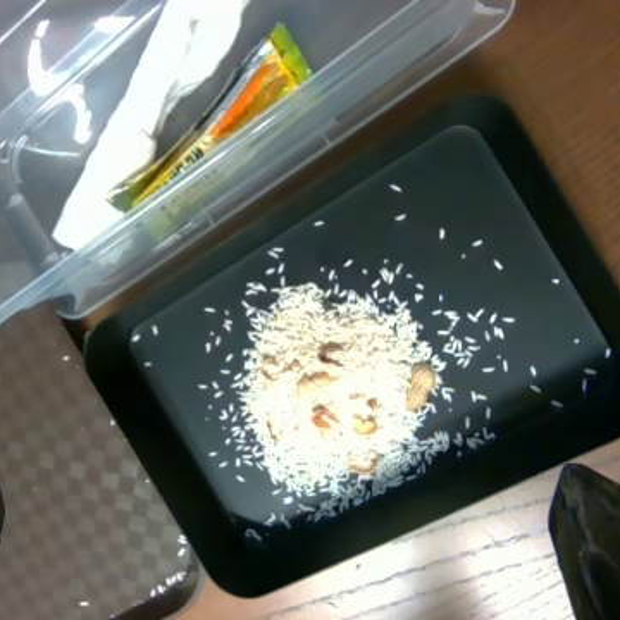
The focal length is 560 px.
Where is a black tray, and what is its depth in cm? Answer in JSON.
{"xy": [458, 178], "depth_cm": 30.6}
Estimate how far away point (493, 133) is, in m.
0.296
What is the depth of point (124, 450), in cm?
37.6
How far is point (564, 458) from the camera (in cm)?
29.4
